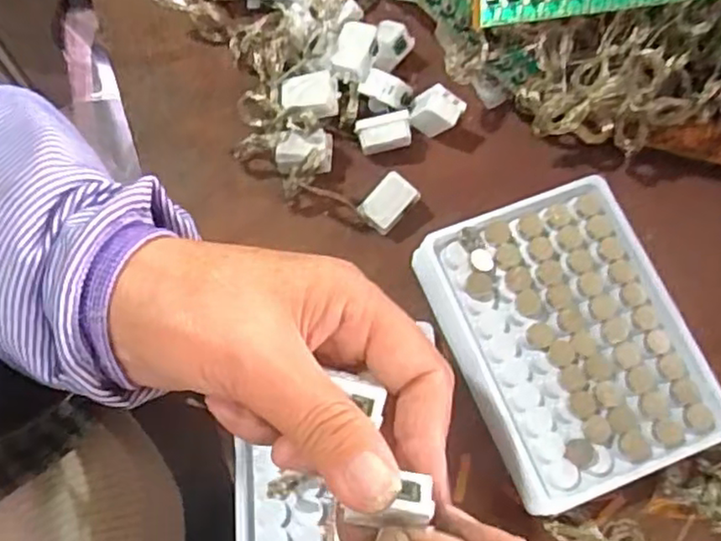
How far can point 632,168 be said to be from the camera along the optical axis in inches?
14.11

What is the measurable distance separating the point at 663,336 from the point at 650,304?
0.015 meters

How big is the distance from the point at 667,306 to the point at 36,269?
261mm

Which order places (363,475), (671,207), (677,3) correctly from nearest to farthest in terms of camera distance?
(363,475) < (677,3) < (671,207)

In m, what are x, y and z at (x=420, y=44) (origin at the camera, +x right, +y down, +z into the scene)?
(0.033, -0.124, 0.373)

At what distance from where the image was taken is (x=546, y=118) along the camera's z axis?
328mm

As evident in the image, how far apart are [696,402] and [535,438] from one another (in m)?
0.071

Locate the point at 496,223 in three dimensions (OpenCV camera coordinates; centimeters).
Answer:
(6.3, -2.1, 31.1)

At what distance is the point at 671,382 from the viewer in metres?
0.292

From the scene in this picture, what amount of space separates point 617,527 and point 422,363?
0.471ft

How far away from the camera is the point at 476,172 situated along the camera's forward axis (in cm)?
35.2

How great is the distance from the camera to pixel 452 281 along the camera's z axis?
1.002 feet

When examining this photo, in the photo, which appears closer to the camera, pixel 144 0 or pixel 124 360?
pixel 124 360

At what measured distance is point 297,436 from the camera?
7.98 inches

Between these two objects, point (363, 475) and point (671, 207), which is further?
point (671, 207)

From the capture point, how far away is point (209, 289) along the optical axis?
21.0cm

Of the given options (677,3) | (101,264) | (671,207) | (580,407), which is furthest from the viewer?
(671,207)

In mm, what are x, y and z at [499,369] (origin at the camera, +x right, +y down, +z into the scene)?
(61, 44, 293)

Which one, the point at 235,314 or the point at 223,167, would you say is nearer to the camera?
the point at 235,314

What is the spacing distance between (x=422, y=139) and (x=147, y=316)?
0.195 m

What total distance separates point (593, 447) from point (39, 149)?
252mm

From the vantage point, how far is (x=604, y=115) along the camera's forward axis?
33.3 cm

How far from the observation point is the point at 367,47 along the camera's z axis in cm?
33.3
